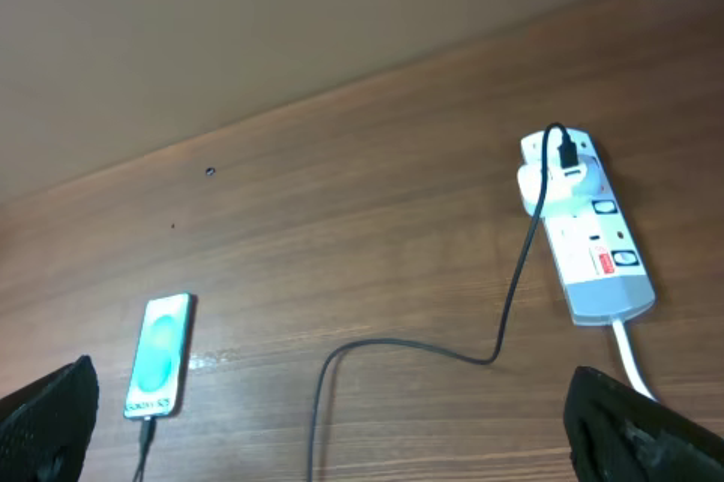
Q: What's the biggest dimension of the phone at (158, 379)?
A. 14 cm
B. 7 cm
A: A
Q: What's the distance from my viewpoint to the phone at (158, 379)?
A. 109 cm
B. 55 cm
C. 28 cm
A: B
